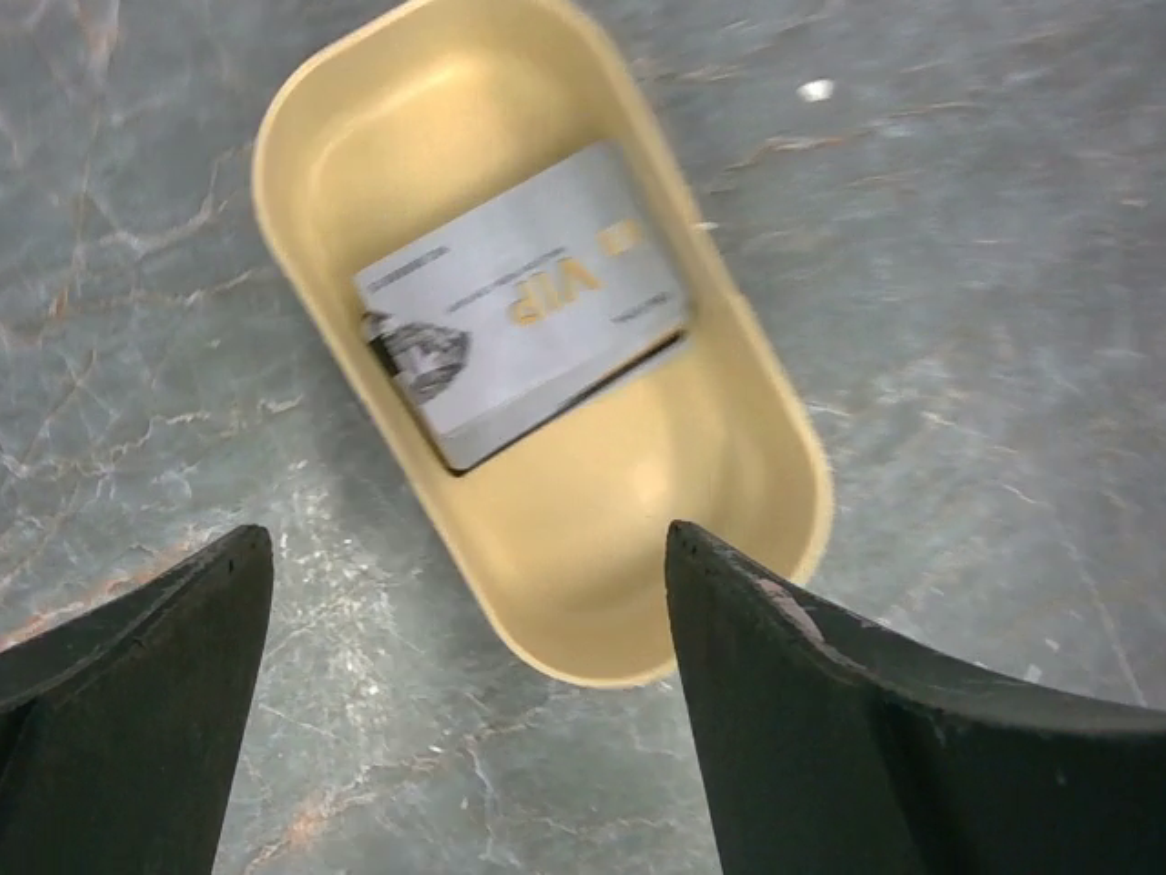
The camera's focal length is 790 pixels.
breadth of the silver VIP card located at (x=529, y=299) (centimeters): 8.6
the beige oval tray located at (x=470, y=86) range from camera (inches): 9.1
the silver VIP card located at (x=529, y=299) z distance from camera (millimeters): 231
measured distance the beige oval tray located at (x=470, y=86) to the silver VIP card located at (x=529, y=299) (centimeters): 6.5
